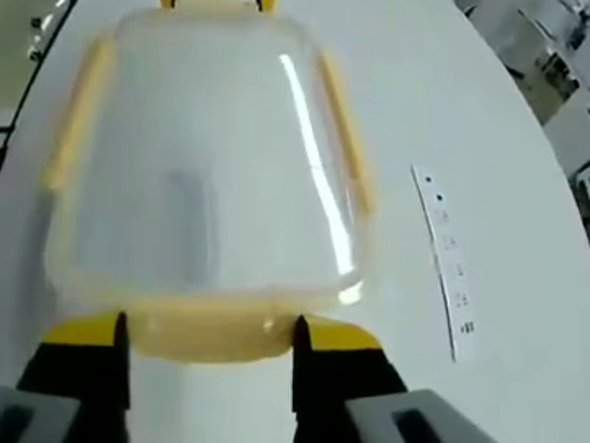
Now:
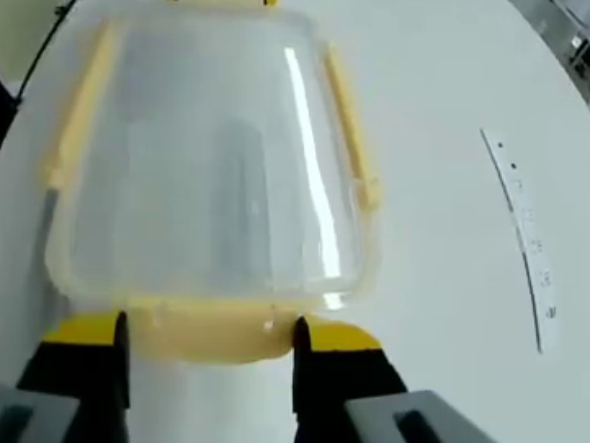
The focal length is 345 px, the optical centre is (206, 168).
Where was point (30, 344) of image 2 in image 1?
[29, 345]
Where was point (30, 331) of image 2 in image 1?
[29, 333]
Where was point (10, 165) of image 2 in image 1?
[5, 206]
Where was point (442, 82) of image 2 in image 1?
[380, 120]
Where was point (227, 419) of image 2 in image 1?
[176, 401]
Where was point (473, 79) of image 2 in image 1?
[414, 113]
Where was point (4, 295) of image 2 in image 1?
[7, 310]
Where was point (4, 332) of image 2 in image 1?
[8, 339]
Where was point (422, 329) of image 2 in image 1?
hidden
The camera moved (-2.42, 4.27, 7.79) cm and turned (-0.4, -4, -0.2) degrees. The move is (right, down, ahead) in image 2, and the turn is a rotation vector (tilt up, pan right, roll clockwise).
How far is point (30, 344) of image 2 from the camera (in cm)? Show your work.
Match in image 1: (29, 345)
Lens distortion: too large to triangulate
Depth ~ 20.4 cm
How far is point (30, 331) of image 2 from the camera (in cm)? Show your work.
Match in image 1: (29, 333)
Lens distortion: too large to triangulate
Depth ~ 20.9 cm
